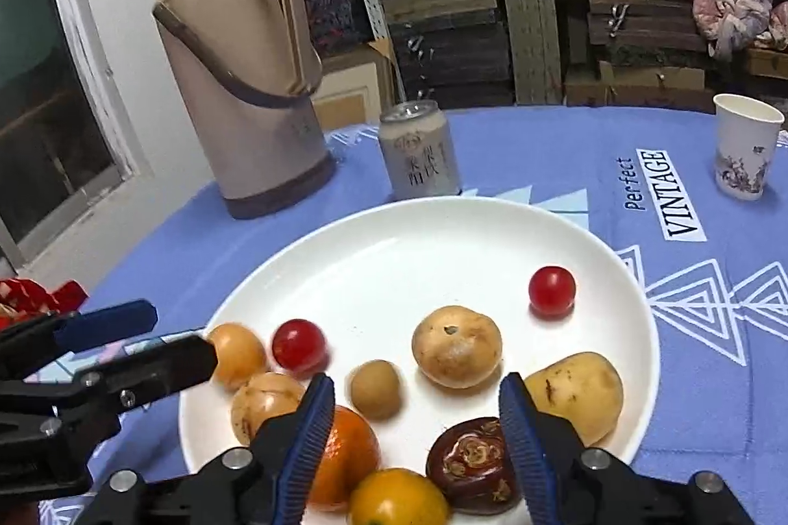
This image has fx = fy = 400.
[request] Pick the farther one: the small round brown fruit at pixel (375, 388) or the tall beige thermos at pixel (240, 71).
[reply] The tall beige thermos.
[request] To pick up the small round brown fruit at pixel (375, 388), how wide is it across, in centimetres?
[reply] Approximately 2.7 cm.
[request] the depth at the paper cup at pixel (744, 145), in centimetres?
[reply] Approximately 23.6 cm.
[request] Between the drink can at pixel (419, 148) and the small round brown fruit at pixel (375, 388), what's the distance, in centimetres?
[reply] Approximately 21.7 cm.
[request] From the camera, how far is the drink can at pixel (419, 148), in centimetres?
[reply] Approximately 32.3 cm.
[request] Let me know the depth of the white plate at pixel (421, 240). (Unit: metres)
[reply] Approximately 0.290 m.
